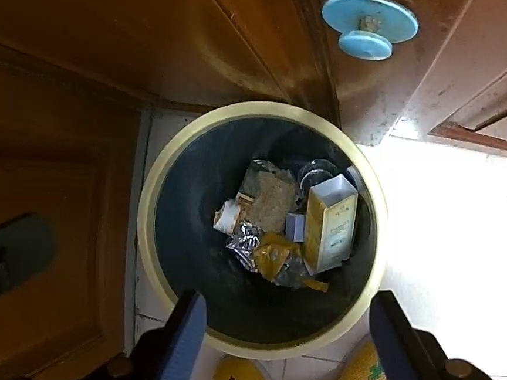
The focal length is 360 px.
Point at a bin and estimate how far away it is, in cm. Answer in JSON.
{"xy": [254, 317], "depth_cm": 40.3}
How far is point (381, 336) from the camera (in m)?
0.107
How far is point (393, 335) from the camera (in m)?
0.096
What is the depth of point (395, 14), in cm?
10.8
